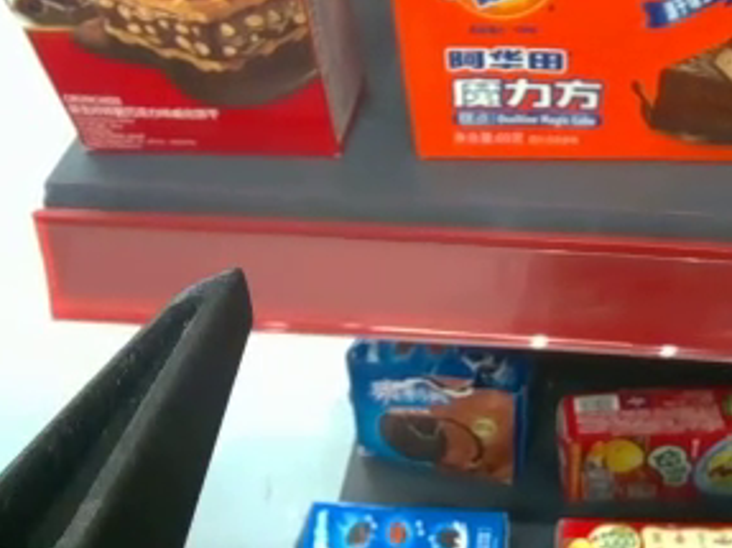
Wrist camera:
Operator: How far into the scene is the point at (271, 192), counting from the camera?
Robot: 0.264 m
Operator: Tell me how far into the scene the point at (93, 500) sits, measured from the camera.
Robot: 0.090 m
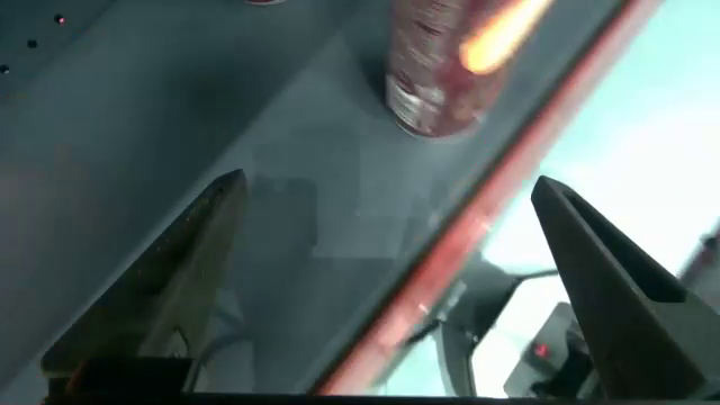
Operator: How far into the scene is the point at (243, 95), counting from the camera?
Robot: 0.248 m
Operator: Tell me how far into the scene the point at (140, 20) sits, measured from the camera.
Robot: 0.260 m
